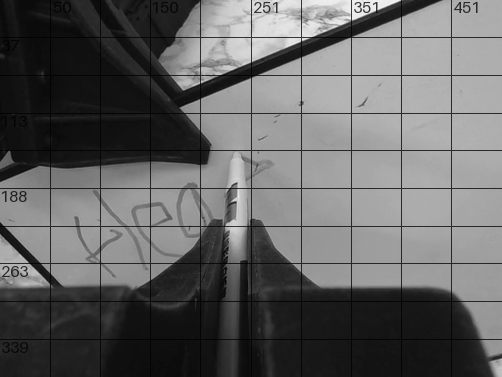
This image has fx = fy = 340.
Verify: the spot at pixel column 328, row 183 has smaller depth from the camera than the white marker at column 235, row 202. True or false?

False.

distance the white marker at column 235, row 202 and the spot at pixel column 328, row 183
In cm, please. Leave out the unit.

7.0

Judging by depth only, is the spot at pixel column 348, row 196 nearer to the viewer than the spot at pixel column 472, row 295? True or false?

True.

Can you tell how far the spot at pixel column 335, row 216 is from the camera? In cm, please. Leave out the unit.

20.6

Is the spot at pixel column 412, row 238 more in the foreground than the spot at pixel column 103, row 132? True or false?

False.

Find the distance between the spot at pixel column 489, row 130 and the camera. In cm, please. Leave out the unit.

17.9

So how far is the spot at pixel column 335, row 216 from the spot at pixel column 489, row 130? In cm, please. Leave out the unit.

9.4

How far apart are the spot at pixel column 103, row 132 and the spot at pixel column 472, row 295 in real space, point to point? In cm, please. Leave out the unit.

26.9

